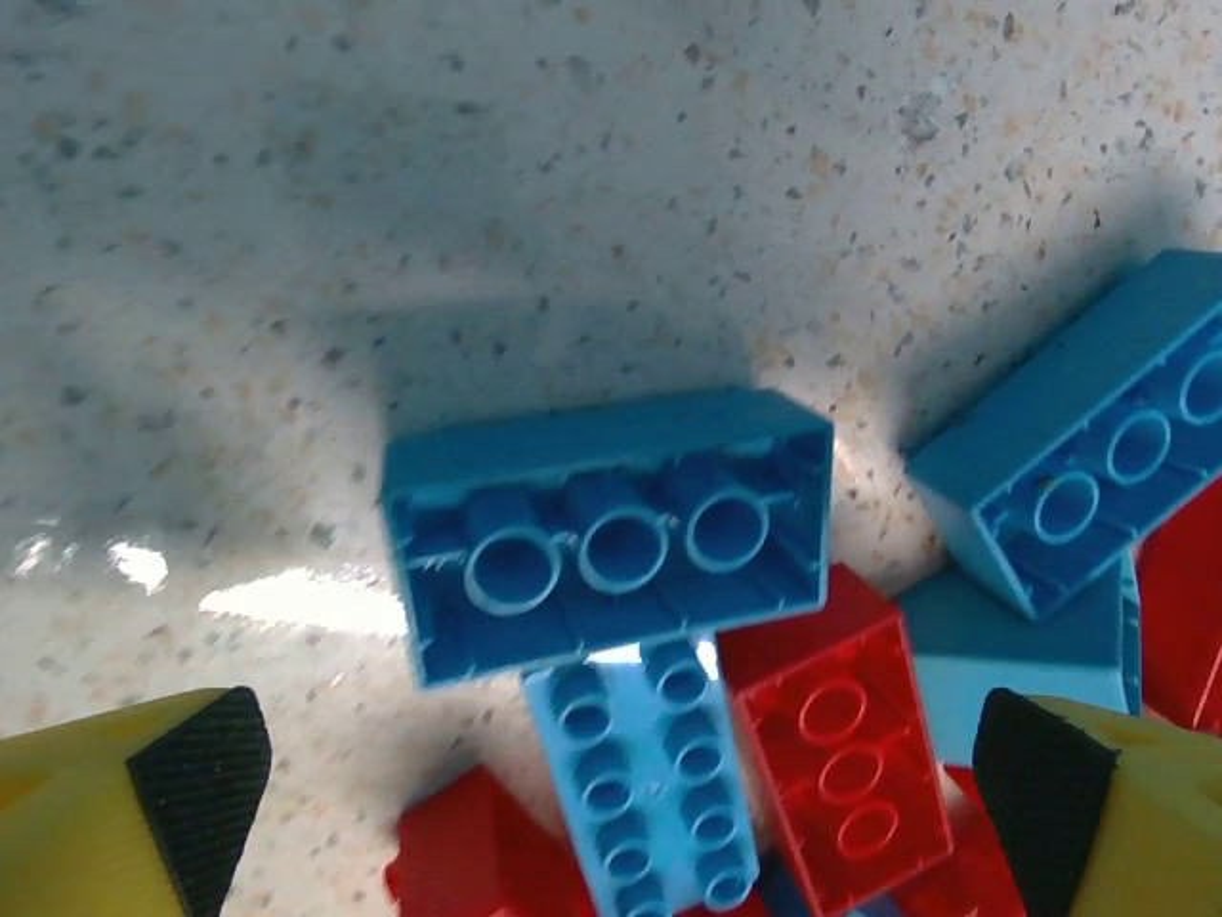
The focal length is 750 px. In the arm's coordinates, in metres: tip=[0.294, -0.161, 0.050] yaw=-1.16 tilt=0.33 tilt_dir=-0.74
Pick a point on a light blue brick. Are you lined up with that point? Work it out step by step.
Light blue brick: pixel (638, 736)
Where the gripper would land: (586, 652)
Error right in the image ≈ 0.009 m
Error up in the image ≈ -0.020 m
Image right, in the arm's axes = (cos(yaw), sin(yaw)) = (cos(-1.16), sin(-1.16)) = (0.399, -0.917)
Image up, in the arm's axes = (-sin(yaw), cos(yaw)) = (0.917, 0.399)
Move = error right * image right + error up * image up = 0.009 * (0.399, -0.917) + (-0.020) * (0.917, 0.399) = (-0.015, -0.016) m
Goal = tip + move = (0.294, -0.161) + (-0.015, -0.016) = (0.279, -0.177) m
Distance to move = sqrt((-0.015)^2 + (-0.016)^2) = 0.022 m
Lined up (within 0.02 m)? 0.022 >= 0.02, so no
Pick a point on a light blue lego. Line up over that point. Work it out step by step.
Light blue lego: pixel (1096, 440)
Where the gripper would land: (586, 652)
Error right in the image ≈ 0.091 m
Error up in the image ≈ 0.024 m
Image right, in the arm's axes = (cos(yaw), sin(yaw)) = (cos(-1.16), sin(-1.16)) = (0.399, -0.917)
Image up, in the arm's axes = (-sin(yaw), cos(yaw)) = (0.917, 0.399)
Move = error right * image right + error up * image up = 0.091 * (0.399, -0.917) + 0.024 * (0.917, 0.399) = (0.058, -0.074) m
Goal = tip + move = (0.294, -0.161) + (0.058, -0.074) = (0.352, -0.235) m
Distance to move = sqrt(0.058^2 + (-0.074)^2) = 0.094 m
Lined up already (within 0.02 m)? 0.094 >= 0.02, so no
